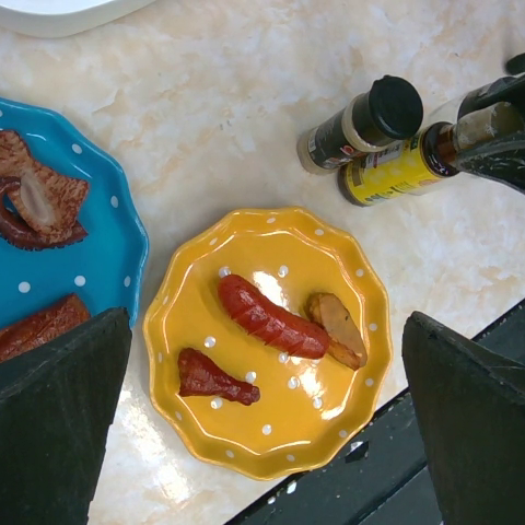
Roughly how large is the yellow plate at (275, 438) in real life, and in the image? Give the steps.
Actual size ≈ 19.2 cm
Edge pixels: (256, 210), (279, 476)
Apparent size = sqrt((279 - 256)^2 + (476 - 210)^2) = 267 px
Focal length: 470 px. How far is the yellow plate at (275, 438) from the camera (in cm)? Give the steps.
Distance = focal length * actual size / apparent size = 470 * 19.2 / 267 = 33.8 cm
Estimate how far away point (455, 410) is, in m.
0.108
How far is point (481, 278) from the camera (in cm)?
45.2
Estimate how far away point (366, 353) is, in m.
0.371
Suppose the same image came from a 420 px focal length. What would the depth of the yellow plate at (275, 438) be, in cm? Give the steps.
Distance = focal length * actual size / apparent size = 420 * 19.2 / 267 = 30.2 cm
